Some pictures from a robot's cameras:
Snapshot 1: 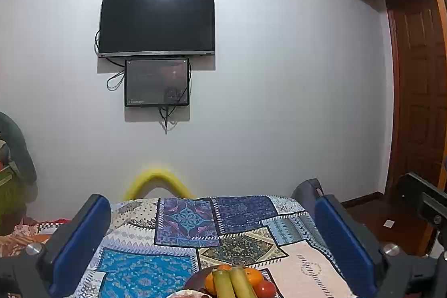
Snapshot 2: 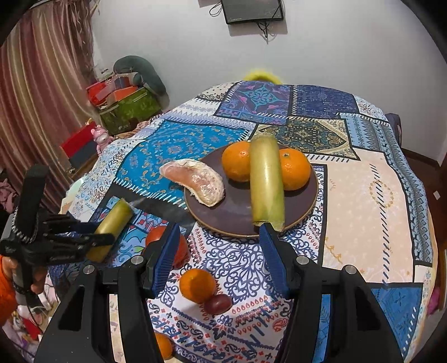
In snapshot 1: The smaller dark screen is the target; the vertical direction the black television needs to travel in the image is down.
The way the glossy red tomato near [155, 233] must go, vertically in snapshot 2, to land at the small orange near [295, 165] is up.
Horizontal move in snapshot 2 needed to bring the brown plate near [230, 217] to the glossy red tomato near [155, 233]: left.
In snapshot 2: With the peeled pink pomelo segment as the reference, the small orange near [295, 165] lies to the right in the picture.
